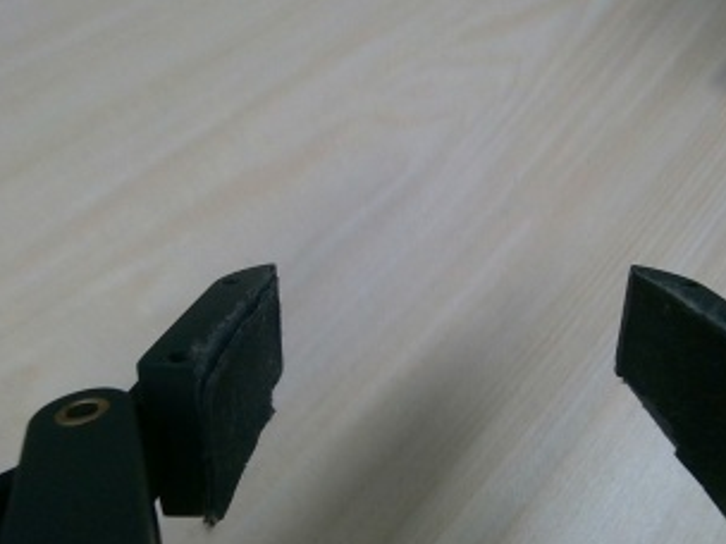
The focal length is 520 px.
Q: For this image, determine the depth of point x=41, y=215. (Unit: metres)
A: 0.17 m
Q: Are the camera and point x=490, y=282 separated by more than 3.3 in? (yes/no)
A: yes
